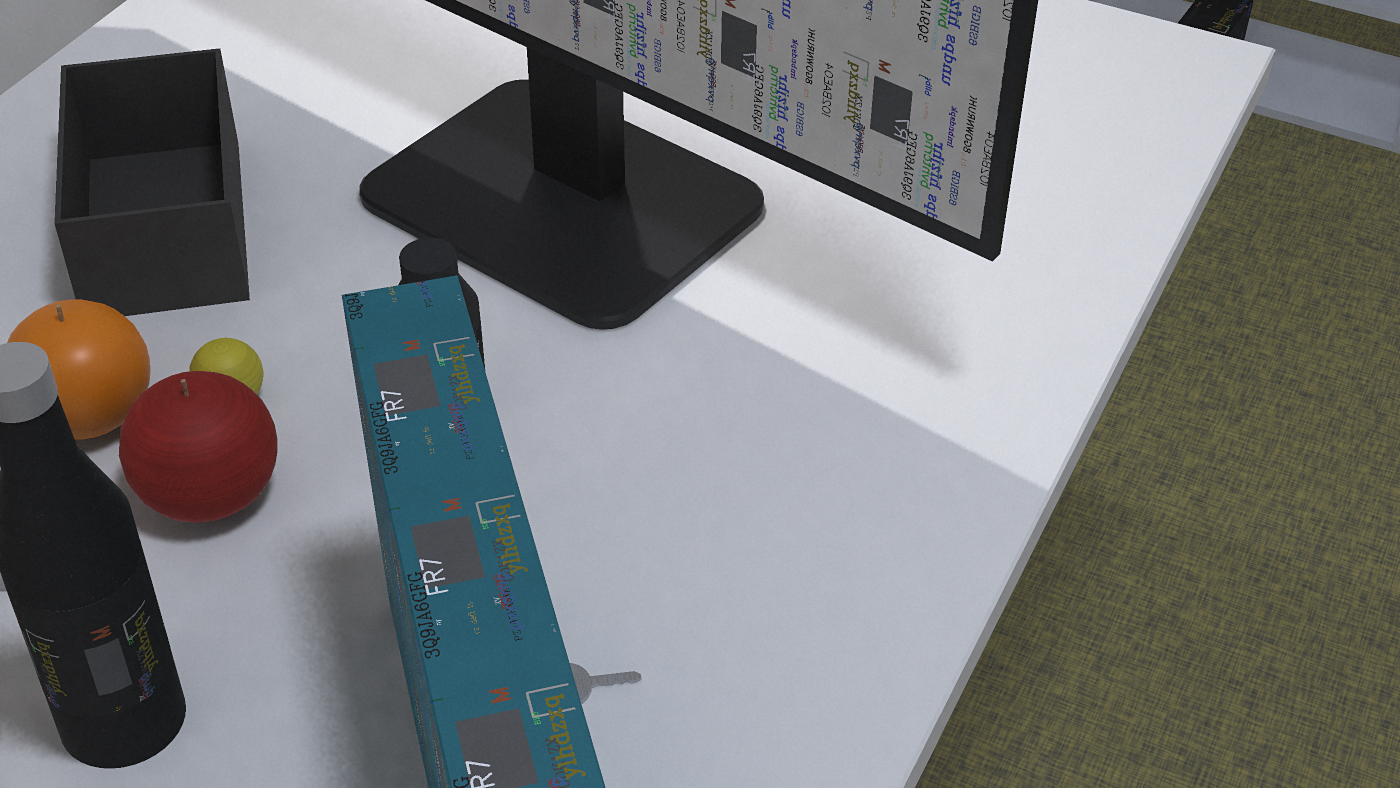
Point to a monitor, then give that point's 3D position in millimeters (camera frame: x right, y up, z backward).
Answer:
(739, 76), at (22, 174, -1060)

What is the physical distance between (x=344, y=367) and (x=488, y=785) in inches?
19.64

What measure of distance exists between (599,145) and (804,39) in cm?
21.2

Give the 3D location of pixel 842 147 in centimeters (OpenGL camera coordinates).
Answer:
(7.7, 13.3, -104.1)

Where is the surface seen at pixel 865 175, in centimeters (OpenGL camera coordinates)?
(8.9, 11.8, -104.2)

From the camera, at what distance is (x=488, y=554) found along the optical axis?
0.737m

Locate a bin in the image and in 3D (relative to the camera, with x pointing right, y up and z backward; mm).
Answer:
[149,162], at (-357, 150, -1253)

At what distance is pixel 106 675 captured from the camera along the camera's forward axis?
86.9cm

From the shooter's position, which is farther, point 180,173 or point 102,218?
point 180,173

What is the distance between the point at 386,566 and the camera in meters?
0.926

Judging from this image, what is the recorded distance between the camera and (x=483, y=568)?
2.402 ft

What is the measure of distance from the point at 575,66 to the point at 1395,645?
1.275 meters

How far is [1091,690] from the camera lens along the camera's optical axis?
1977 mm

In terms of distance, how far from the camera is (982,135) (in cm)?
97.4

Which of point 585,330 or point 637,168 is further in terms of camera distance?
point 637,168

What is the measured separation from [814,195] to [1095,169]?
18.7 centimetres

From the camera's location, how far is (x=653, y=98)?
1115 millimetres

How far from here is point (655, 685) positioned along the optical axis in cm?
95.3

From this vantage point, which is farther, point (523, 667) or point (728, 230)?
point (728, 230)
